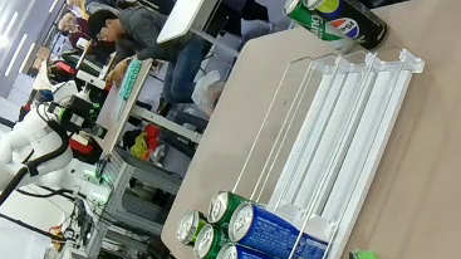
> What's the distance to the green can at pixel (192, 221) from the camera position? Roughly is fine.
Around 0.67 metres
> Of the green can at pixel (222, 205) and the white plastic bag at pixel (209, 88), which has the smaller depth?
The green can
